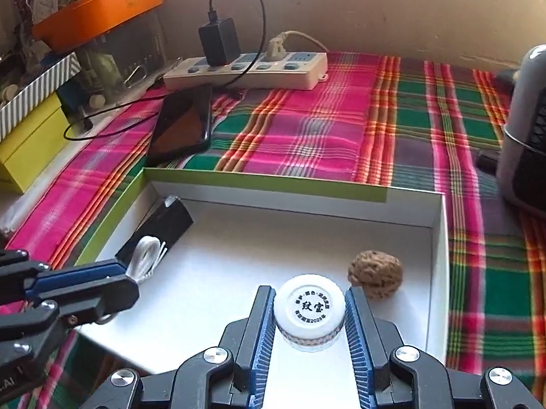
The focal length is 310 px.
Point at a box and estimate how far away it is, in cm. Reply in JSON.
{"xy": [257, 230], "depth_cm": 22.7}
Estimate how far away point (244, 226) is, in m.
0.231
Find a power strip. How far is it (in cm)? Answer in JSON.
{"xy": [299, 71], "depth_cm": 35.6}
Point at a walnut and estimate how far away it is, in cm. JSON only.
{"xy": [375, 271], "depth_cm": 16.4}
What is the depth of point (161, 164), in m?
0.304
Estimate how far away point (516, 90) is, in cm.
16.7
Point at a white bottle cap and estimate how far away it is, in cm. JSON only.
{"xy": [310, 306], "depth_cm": 11.0}
